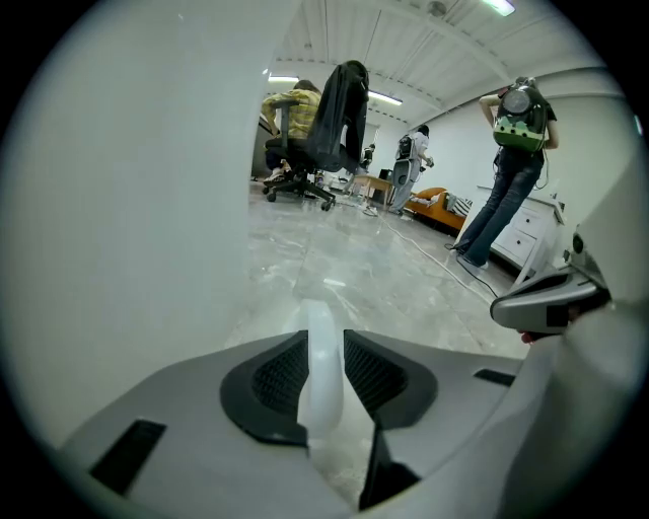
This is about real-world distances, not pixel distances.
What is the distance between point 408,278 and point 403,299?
12.1 centimetres

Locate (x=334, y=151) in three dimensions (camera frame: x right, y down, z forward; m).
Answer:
(0.069, -0.683, 0.865)

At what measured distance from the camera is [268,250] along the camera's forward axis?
379mm

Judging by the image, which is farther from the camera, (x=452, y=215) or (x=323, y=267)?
(x=452, y=215)

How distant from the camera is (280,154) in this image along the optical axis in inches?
39.15

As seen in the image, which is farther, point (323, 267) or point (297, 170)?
point (297, 170)

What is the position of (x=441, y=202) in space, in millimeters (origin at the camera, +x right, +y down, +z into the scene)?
(1548, -727, 1644)

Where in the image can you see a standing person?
[511, 171]

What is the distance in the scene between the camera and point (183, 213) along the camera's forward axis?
8.2cm

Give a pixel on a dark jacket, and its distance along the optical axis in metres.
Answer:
[330, 126], 0.705 metres

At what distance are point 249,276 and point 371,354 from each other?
0.269 meters

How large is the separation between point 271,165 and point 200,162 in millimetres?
1395

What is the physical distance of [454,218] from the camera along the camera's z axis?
1.679m

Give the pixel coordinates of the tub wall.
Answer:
(122, 202)

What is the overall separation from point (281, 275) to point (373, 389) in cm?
26.9

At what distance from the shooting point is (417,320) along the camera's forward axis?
260 millimetres

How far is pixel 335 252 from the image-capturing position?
1.488ft

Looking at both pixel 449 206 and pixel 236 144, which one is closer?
pixel 236 144

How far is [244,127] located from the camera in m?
0.122

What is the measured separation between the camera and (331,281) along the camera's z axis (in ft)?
1.060
